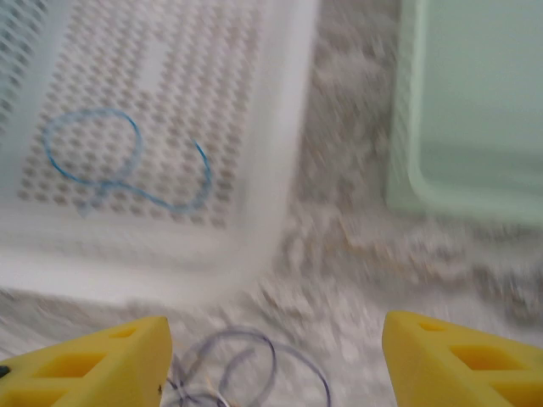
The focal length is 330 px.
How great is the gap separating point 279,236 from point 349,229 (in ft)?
0.171

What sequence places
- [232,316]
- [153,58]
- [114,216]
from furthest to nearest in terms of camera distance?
1. [153,58]
2. [114,216]
3. [232,316]

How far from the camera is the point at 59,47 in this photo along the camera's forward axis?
0.284 meters

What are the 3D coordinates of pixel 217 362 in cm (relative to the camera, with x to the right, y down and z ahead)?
(-3.8, 11.1, 23.0)

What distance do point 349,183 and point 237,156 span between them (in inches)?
3.48

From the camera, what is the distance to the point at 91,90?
0.276 meters

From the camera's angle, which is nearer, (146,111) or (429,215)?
(429,215)

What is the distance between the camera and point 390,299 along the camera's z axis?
232 mm

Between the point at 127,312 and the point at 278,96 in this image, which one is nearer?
the point at 127,312

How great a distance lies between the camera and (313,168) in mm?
256

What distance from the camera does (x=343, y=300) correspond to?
23.4cm

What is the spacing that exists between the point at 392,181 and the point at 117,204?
20.4 centimetres

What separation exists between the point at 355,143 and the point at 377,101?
0.134 feet

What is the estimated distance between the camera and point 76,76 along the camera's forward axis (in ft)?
0.911

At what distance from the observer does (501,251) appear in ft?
0.770

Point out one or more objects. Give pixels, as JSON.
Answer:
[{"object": "blue cable", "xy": [119, 161]}]

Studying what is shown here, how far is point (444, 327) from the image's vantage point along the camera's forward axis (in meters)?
0.078

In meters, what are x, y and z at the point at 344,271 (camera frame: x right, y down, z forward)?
(0.052, 0.049, 0.238)
